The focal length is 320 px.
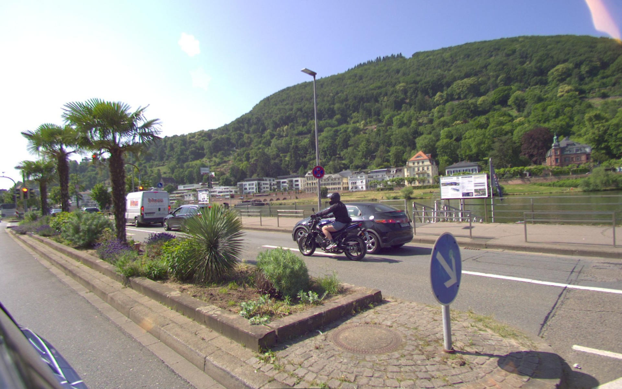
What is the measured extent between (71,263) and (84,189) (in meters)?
51.6

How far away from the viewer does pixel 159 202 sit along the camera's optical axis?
2276 cm

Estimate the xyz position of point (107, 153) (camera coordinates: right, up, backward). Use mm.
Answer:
(-5131, 1009, -8331)

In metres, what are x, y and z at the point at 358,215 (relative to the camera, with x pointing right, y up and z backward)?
(1.30, -0.54, -8.01)

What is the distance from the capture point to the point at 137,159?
8300 millimetres

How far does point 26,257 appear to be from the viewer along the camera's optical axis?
1015 centimetres

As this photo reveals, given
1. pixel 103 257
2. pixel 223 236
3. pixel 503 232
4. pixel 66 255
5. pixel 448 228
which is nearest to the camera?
pixel 103 257

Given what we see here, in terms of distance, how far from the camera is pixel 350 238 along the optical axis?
26.2 feet

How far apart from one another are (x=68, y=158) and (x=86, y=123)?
689cm

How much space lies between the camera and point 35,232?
1374 centimetres

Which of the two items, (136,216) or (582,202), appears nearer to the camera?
(582,202)

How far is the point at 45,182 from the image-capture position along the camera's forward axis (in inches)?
730

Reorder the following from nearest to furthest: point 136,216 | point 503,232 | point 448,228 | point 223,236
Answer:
point 503,232
point 448,228
point 223,236
point 136,216

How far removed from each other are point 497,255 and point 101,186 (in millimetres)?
53377

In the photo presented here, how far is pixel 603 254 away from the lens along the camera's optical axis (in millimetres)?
7744

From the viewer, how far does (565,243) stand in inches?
352

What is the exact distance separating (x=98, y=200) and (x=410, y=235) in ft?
167

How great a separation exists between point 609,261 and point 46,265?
13.6 meters

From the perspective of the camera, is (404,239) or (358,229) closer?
(358,229)

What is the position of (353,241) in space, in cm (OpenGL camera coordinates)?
(116, -113, -788)

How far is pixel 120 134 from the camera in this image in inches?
328

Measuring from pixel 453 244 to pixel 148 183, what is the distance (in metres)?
39.3

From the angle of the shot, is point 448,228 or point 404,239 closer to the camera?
point 404,239
